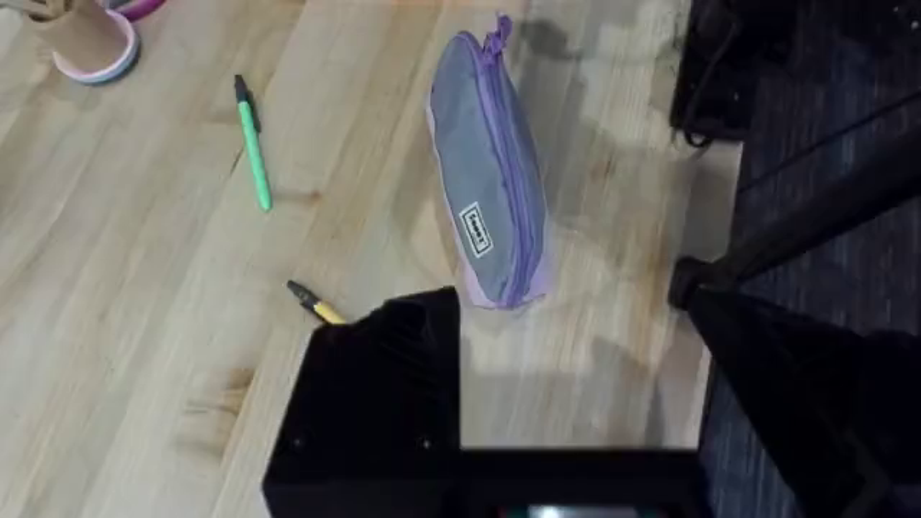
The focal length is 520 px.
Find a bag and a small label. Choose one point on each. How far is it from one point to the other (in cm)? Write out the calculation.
Bag: at (478, 123), depth ≈ 39.1 cm
Small label: at (471, 216), depth ≈ 40.8 cm
Difference across the image ≈ 6.8 cm
Depth difference = 40.8 - 39.1 = 1.7 cm
Total distance = √(difference across the image² + depth difference²) = √(6.8² + 1.7²) = 7.0 cm
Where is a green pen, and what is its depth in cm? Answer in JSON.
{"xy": [245, 101], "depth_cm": 49.8}
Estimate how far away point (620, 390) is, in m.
0.423
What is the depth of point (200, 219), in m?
0.475
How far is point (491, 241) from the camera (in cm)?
39.3
